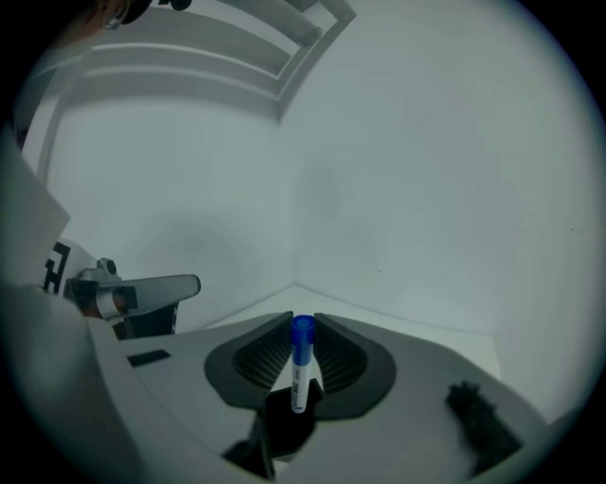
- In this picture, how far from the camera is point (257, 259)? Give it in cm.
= 57.6
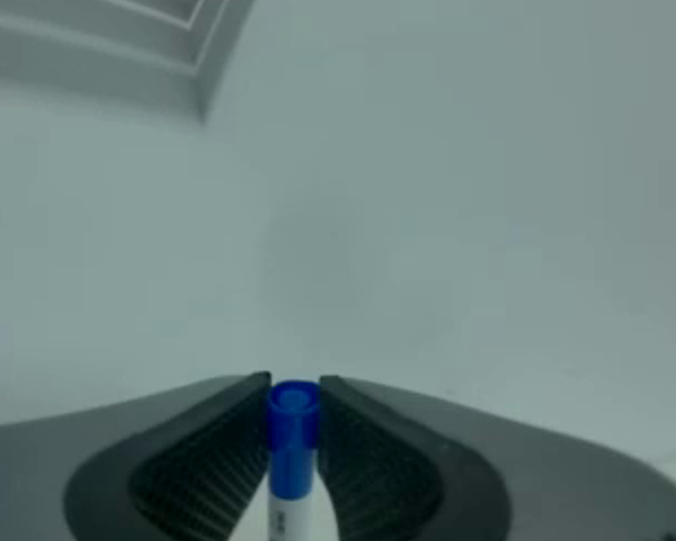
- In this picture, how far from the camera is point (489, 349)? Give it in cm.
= 45.5
